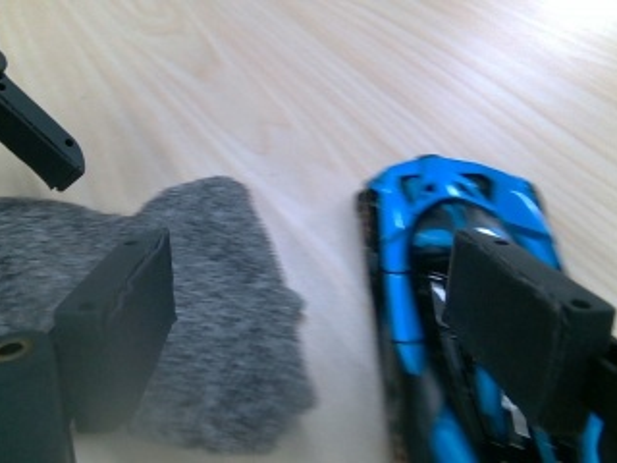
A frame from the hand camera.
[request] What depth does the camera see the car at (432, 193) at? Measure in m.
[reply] 0.168 m
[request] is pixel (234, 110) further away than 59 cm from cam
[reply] Nope
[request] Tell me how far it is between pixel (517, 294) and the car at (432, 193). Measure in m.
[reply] 0.094 m
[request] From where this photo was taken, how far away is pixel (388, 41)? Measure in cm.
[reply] 26.6 cm
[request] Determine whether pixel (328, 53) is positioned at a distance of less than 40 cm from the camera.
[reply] Yep
